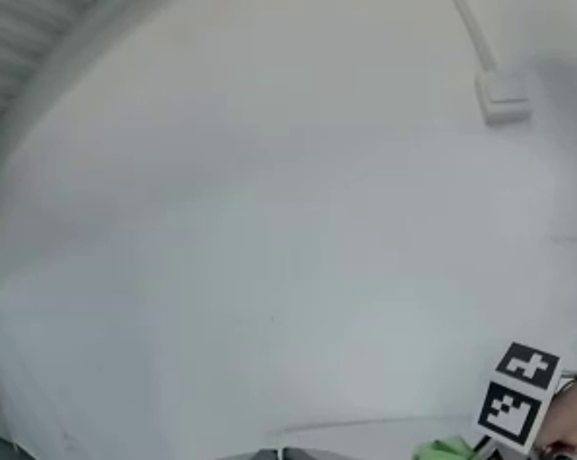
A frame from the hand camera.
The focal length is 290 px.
Q1. Estimate how far the cloth seen at (457, 455) lies from the point at (109, 412) in the physical scene. Give it in cm. Round it.
A1. approximately 113 cm

Q2. The cloth seen at (457, 455) closer than 50 cm to the lens? Answer yes or no.
A2. yes

Q3. How far off is the point at (45, 276) from whoever took this picture (cm)? Round it.
A3. approximately 110 cm

Q4. In this picture, how far from the camera is the point at (109, 412) (cm)? Round it.
A4. approximately 84 cm

Q5. The point at (164, 327) to the point at (45, 276), how far (cm)? Round it.
A5. approximately 83 cm

Q6. Please report how much more distance separates the camera from the point at (164, 327) than from the point at (348, 107). Give it in cm. Round it.
A6. approximately 14 cm

